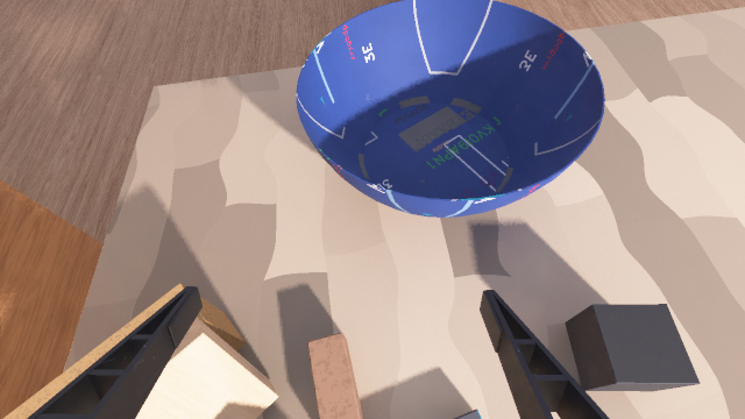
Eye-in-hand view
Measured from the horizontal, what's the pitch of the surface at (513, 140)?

54°

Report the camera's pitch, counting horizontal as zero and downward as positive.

58°

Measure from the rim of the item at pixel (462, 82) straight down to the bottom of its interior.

0.083 m

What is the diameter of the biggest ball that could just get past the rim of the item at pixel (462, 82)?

0.212 m

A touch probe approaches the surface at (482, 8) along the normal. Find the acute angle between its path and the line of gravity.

80°

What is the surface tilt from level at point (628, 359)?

0°

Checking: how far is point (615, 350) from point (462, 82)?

0.256 m

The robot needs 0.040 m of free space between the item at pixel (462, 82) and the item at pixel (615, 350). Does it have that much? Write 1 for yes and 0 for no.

1

